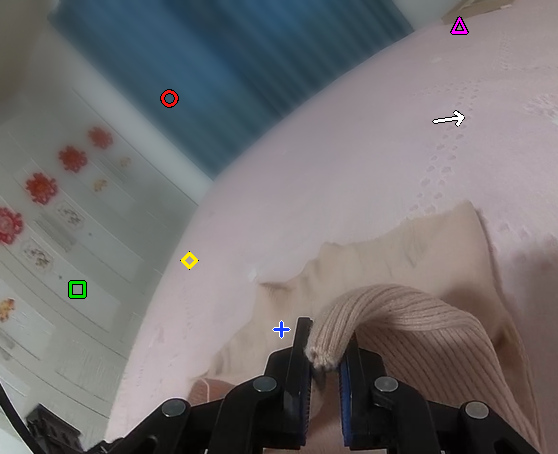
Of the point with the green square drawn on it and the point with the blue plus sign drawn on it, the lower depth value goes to the point with the blue plus sign drawn on it.
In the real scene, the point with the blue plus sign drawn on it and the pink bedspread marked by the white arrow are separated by 41 centimetres, point to point.
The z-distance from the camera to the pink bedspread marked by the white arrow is 37 centimetres.
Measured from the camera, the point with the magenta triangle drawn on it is 74 centimetres away.
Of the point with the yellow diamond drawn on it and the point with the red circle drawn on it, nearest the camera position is the point with the yellow diamond drawn on it.
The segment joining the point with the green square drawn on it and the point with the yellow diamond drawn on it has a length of 109 centimetres.
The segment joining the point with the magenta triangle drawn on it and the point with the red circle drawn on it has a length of 196 centimetres.
